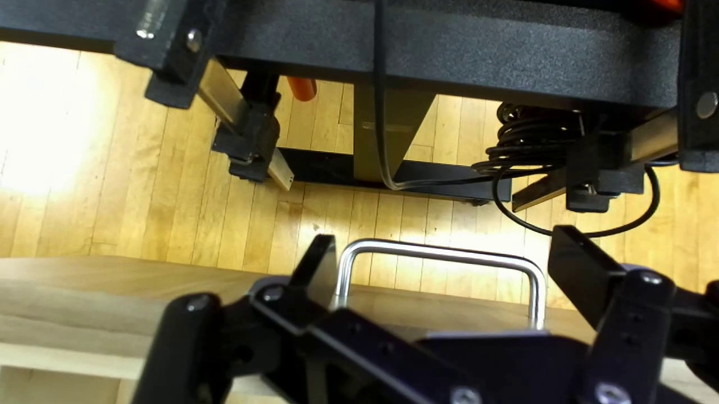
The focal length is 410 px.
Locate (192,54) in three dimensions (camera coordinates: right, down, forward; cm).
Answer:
(-6.1, -5.1, 14.7)

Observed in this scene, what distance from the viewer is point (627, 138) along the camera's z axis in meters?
0.202

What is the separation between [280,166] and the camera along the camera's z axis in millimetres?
318

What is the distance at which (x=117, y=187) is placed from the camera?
960 millimetres

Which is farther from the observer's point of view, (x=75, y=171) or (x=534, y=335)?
(x=75, y=171)

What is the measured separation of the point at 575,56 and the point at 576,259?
0.095m

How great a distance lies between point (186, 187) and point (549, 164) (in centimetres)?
87.1

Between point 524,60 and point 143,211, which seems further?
point 143,211

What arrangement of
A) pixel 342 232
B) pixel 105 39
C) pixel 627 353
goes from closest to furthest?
pixel 627 353, pixel 105 39, pixel 342 232

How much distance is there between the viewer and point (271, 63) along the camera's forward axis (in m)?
0.180

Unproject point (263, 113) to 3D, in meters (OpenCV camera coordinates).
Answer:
(-0.056, -0.047, 0.229)

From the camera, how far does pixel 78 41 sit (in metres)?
0.182

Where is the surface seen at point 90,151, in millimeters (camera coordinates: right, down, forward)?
(-646, -109, 970)

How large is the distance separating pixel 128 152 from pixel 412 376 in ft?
3.508

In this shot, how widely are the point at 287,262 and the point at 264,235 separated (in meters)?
0.083

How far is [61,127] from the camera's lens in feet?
3.199

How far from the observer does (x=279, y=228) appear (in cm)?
95.1

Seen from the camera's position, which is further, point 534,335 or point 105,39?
point 105,39

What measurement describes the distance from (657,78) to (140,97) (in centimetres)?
106.3

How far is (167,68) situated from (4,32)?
112 mm

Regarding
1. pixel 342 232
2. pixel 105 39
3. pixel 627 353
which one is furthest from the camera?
pixel 342 232

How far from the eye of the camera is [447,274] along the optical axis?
934mm

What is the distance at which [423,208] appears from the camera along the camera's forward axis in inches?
37.78
